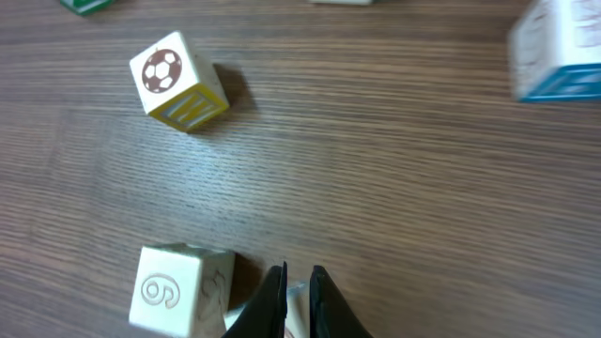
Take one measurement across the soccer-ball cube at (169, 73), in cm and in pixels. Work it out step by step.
Actual size ≈ 4.2 cm
Edges: (152, 45), (200, 124)
Size in the image = √((200 - 152)² + (124 - 45)²) = 92 px
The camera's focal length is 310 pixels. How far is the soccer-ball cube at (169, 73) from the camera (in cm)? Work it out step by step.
Depth = focal length × actual size / size in the image = 310 × 4.2 / 92 = 14.2 cm
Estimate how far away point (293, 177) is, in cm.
14.3
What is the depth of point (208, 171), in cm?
15.5
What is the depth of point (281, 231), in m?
0.14
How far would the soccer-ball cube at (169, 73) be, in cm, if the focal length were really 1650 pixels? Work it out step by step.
Depth = focal length × actual size / size in the image = 1650 × 4.2 / 92 = 75.3 cm
